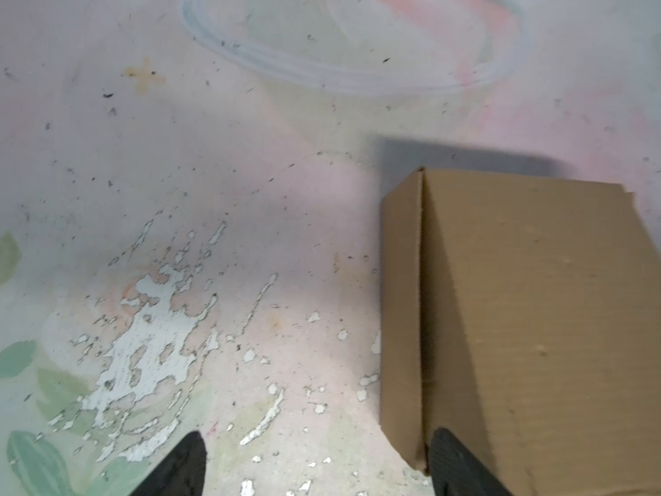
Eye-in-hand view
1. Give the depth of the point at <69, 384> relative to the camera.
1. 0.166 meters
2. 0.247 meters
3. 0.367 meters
1.
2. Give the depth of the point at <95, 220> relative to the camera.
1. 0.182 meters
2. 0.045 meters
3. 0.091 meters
1.
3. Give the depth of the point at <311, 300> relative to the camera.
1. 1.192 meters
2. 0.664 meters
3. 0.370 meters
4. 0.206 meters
4.
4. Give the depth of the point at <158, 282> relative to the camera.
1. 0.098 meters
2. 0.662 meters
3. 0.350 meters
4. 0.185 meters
4.
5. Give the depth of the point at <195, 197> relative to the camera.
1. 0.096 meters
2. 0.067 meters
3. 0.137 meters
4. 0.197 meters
4.
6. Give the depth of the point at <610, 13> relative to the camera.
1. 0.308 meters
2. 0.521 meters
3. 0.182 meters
1.
